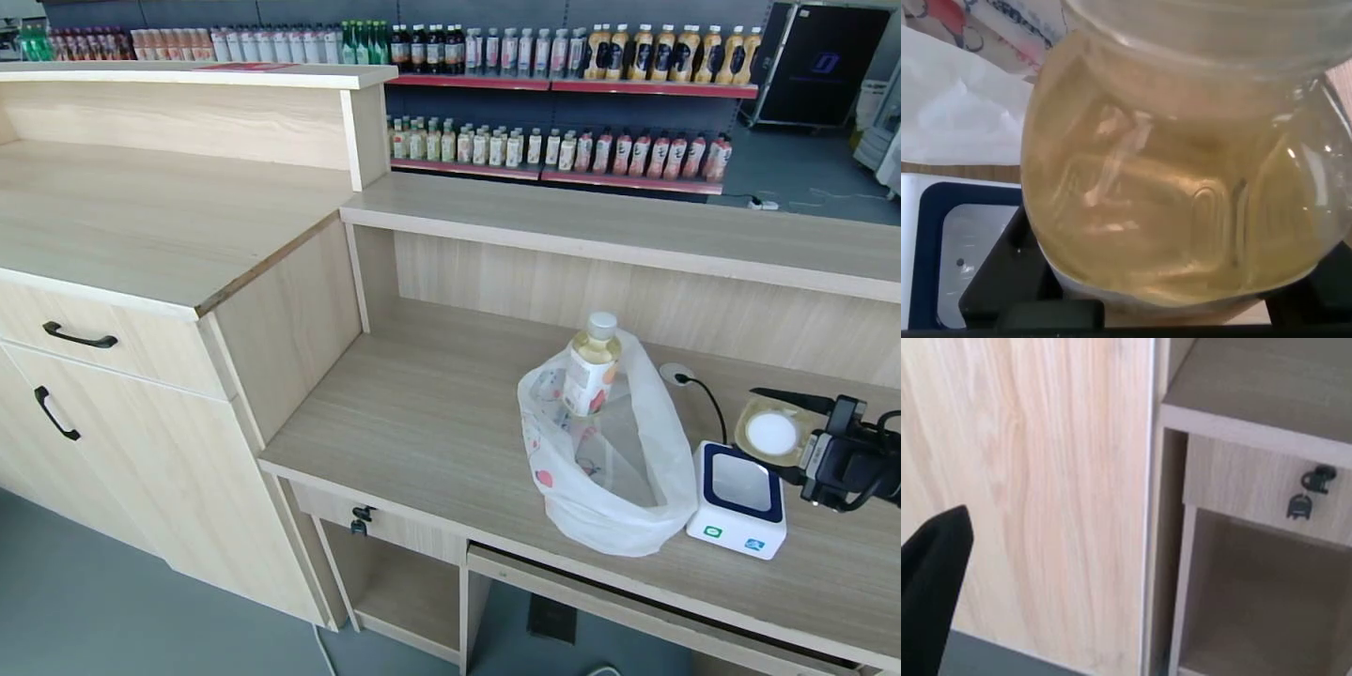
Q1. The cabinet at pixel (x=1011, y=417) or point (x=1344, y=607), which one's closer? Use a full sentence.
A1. The nearer to the camera, of point (x=1344, y=607) and the cabinet at pixel (x=1011, y=417), is the cabinet at pixel (x=1011, y=417).

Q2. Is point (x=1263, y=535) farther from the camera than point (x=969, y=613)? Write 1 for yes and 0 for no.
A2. 1

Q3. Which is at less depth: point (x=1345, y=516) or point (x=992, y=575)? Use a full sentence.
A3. Comparing how far point (x=1345, y=516) and point (x=992, y=575) are from the camera, the nearer is point (x=1345, y=516).

